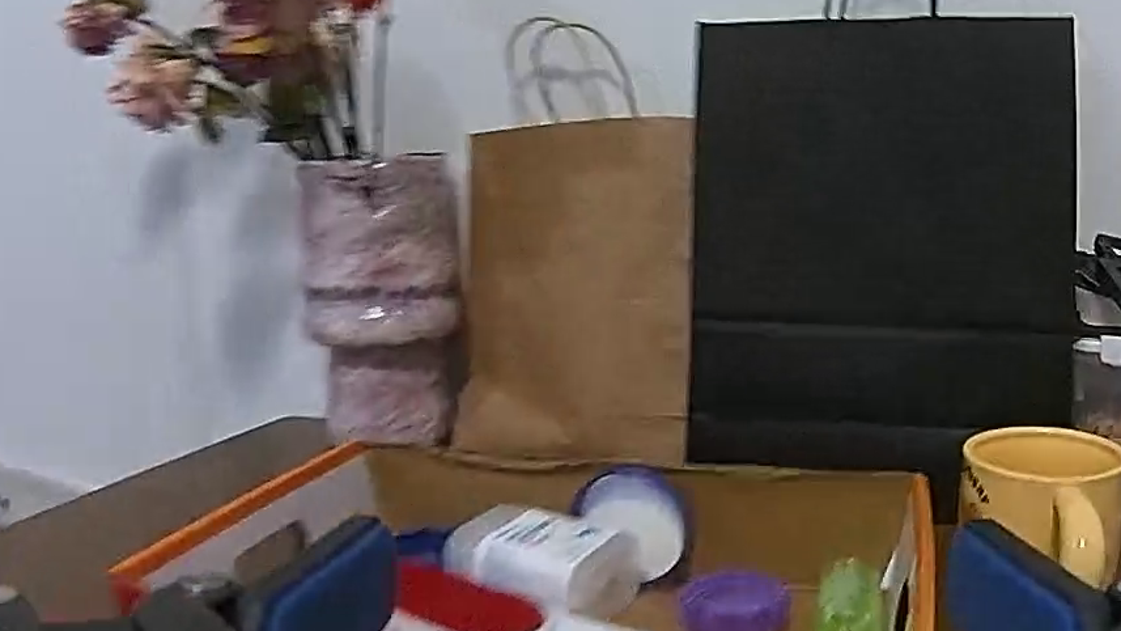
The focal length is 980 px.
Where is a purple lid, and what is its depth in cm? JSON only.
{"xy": [737, 605], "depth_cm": 45.1}
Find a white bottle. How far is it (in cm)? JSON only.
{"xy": [544, 553], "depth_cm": 46.7}
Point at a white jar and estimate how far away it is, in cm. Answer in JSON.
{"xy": [638, 511], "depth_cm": 51.2}
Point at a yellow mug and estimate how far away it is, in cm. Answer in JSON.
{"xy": [1048, 491], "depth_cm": 45.8}
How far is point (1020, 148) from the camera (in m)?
0.57
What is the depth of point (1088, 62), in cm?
64.4
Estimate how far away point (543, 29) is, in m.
0.77
